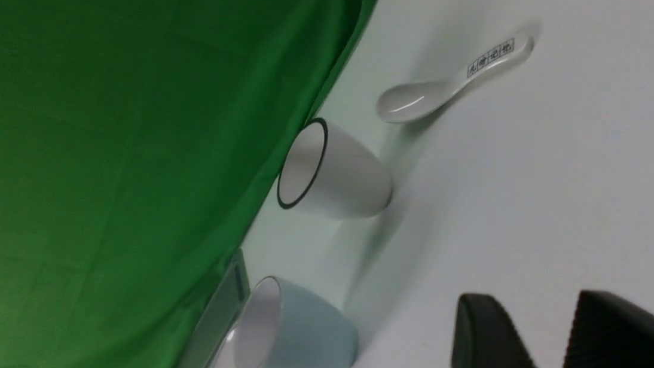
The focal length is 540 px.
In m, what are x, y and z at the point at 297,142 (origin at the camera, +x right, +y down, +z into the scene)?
(-0.025, -0.035, 0.456)

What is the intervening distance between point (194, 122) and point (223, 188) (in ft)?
0.300

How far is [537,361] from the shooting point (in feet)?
0.892

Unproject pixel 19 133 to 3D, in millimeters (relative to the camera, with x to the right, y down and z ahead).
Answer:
(-336, -55, 602)

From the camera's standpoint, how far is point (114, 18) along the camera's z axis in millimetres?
572

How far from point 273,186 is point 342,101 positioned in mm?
150

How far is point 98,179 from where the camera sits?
0.643 meters

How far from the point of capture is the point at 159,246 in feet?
2.282

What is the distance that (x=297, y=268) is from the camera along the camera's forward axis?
546 mm

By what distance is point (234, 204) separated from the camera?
69.0 cm

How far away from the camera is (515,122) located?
0.351 meters

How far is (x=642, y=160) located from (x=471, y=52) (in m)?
0.187

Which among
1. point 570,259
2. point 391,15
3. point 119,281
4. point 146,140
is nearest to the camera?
point 570,259

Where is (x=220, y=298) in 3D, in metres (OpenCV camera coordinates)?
(-0.137, 0.148, 0.697)

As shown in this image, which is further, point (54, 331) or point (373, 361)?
point (54, 331)

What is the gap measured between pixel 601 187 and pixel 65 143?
55.3 centimetres

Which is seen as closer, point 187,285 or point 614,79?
point 614,79

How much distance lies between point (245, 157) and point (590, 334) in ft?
1.923

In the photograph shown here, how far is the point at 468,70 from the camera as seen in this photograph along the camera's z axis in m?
0.399

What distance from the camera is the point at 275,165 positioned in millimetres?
672

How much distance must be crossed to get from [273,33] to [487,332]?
55.6cm

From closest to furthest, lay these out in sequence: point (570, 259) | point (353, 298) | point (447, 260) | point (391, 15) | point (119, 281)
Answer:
point (570, 259)
point (447, 260)
point (353, 298)
point (391, 15)
point (119, 281)
